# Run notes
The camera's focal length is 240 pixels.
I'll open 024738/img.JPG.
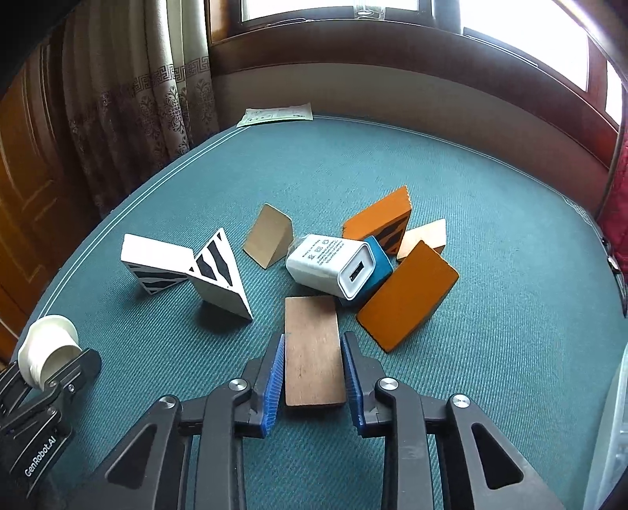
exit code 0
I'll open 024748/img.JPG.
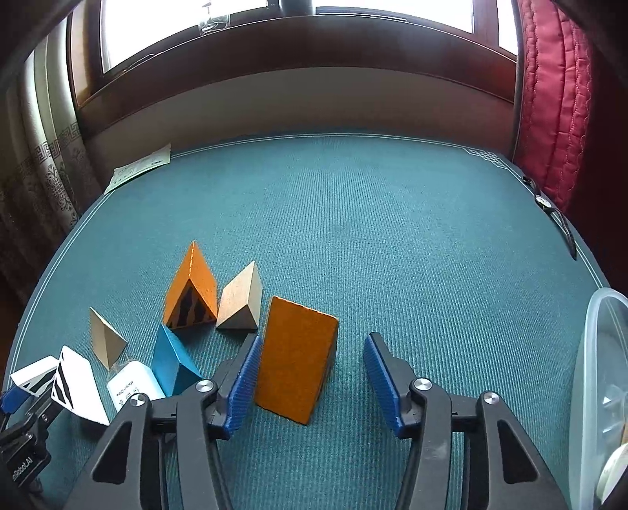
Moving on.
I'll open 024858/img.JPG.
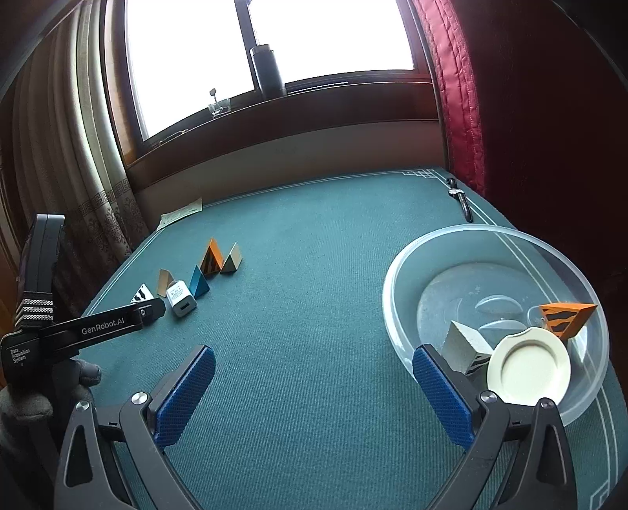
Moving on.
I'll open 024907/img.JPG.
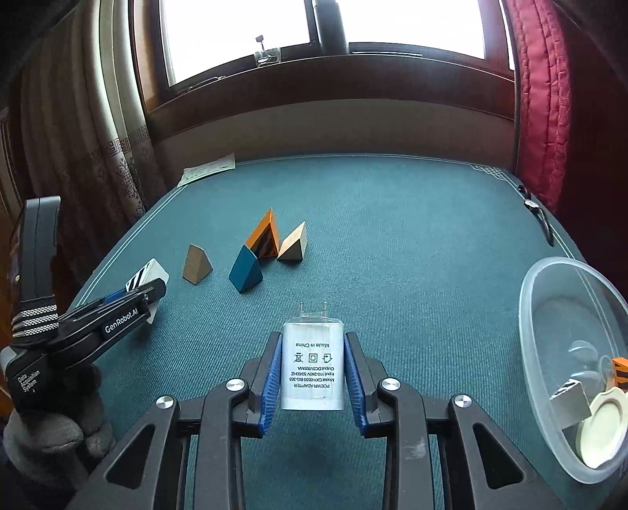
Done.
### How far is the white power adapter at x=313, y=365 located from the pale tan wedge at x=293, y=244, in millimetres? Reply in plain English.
The segment joining the white power adapter at x=313, y=365 and the pale tan wedge at x=293, y=244 has a length of 146 mm.

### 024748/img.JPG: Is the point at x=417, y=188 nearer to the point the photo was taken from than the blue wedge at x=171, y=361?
Nope

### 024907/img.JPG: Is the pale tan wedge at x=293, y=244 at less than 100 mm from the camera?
Nope

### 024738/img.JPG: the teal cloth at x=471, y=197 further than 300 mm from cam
Nope

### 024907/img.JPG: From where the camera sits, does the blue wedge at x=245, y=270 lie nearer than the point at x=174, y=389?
Nope

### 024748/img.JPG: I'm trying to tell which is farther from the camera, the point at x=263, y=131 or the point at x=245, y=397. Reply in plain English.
Ranking the point at x=263, y=131 and the point at x=245, y=397 by depth, the farther comes out as the point at x=263, y=131.

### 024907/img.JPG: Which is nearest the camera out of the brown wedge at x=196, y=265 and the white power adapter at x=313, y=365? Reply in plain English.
Between the brown wedge at x=196, y=265 and the white power adapter at x=313, y=365, the one that comes first in depth is the white power adapter.

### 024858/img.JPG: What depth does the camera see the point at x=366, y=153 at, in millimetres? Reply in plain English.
By my estimate, the point at x=366, y=153 is 566 mm from the camera.

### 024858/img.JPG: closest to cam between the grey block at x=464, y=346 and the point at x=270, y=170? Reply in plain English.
Depth-wise, of the grey block at x=464, y=346 and the point at x=270, y=170, the nearer is the grey block at x=464, y=346.

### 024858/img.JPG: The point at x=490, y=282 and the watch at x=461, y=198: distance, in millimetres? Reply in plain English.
The 3D distance between the point at x=490, y=282 and the watch at x=461, y=198 comes to 186 mm.

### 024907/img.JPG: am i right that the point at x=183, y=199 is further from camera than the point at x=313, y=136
Nope

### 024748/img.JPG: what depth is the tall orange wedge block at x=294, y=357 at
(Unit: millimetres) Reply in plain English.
The z-distance from the camera to the tall orange wedge block at x=294, y=357 is 103 mm.

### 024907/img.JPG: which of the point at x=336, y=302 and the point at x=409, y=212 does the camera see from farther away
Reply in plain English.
Depth comparison of the point at x=336, y=302 and the point at x=409, y=212: the farther is the point at x=409, y=212.

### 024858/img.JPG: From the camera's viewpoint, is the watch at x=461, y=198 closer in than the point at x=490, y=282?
Nope

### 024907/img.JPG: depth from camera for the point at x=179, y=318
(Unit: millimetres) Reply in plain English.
The point at x=179, y=318 has a depth from the camera of 206 mm.

